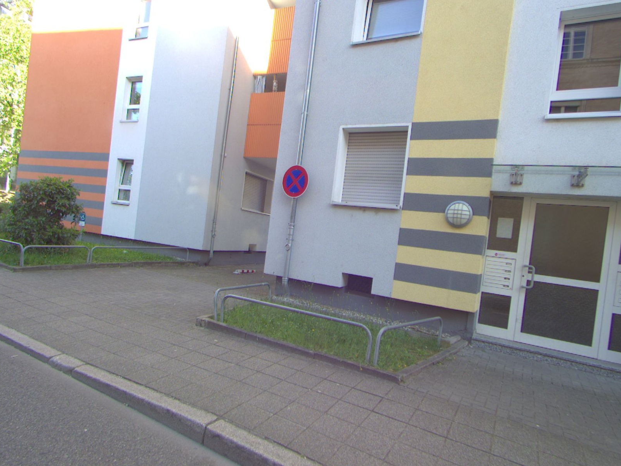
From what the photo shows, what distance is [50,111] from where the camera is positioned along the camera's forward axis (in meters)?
15.0

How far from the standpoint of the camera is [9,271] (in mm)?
7644

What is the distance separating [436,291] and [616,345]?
236 centimetres

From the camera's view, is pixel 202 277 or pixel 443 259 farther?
pixel 202 277

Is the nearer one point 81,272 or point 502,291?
point 502,291

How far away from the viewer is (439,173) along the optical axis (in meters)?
6.12

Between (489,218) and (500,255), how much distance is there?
577 millimetres

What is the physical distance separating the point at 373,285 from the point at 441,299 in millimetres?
1233

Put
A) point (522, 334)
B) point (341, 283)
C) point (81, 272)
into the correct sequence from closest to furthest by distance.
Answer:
1. point (522, 334)
2. point (341, 283)
3. point (81, 272)

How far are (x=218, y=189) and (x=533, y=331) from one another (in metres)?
9.13

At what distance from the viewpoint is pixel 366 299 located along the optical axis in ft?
22.0

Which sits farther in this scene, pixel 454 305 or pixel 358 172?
pixel 358 172

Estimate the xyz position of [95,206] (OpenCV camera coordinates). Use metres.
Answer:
(-7.82, -0.94, 13.67)

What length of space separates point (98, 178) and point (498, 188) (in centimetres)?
1321

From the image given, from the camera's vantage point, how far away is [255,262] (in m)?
15.1

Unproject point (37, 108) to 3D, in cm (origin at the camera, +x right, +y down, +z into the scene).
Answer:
(-1112, -488, 1531)

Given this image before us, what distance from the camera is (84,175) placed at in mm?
14032

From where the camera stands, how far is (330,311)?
21.9ft

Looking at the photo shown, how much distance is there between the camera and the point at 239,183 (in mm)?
13188

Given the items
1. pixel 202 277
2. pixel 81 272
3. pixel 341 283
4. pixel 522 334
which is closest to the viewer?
pixel 522 334

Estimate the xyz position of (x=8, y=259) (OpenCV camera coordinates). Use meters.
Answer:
(-6.69, 0.56, 8.23)

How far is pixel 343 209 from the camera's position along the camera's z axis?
22.4 feet

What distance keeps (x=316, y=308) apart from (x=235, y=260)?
7.73m
